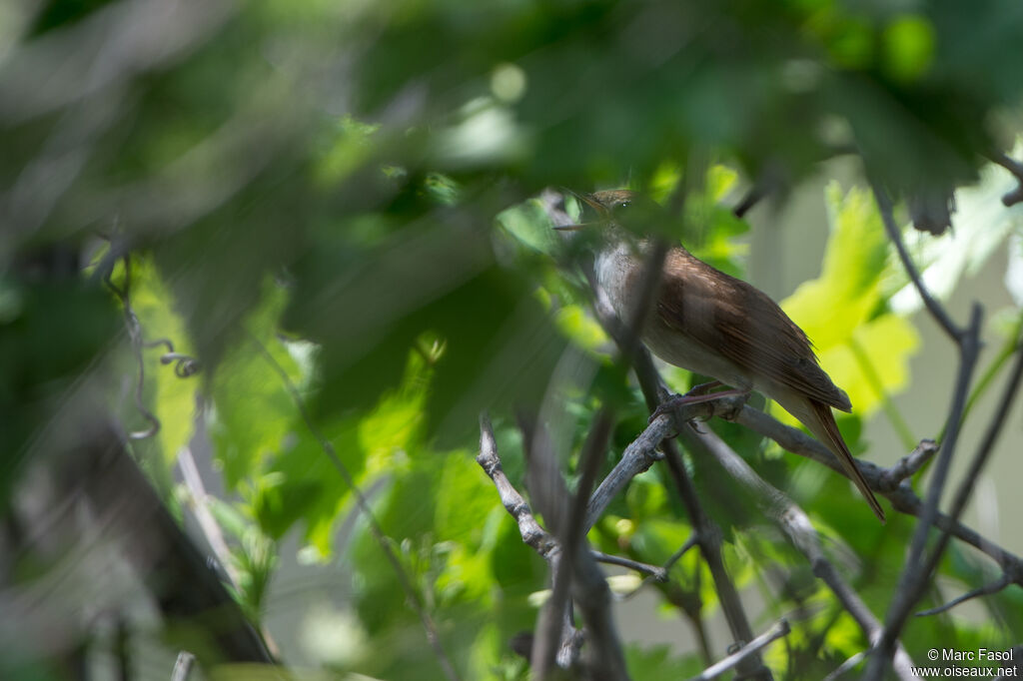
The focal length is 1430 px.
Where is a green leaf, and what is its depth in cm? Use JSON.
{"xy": [853, 308], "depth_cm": 50.1}
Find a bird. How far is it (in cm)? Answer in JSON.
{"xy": [719, 328], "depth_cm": 49.7}
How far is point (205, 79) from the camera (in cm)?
24.2
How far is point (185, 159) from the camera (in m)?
0.244
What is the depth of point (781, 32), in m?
0.244
